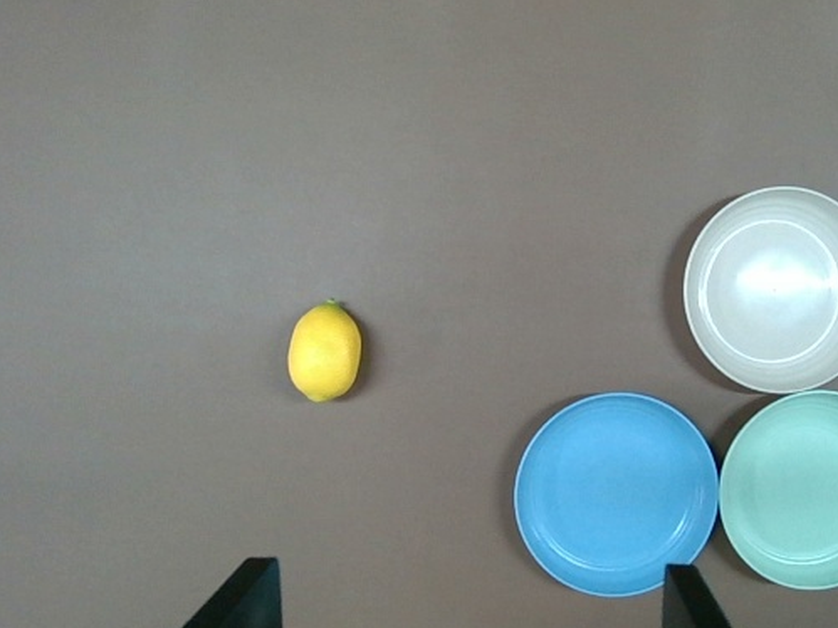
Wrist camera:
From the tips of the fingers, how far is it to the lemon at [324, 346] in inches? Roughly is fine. 17
